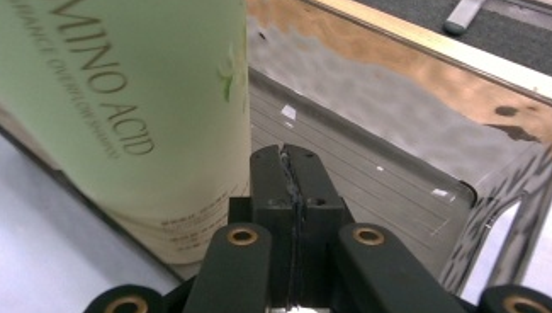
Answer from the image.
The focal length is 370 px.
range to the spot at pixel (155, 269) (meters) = 0.195
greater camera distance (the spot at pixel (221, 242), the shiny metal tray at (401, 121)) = shiny metal tray at (401, 121)
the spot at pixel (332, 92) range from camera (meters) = 0.243
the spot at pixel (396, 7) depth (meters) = 1.308
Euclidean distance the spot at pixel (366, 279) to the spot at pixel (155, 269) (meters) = 0.160
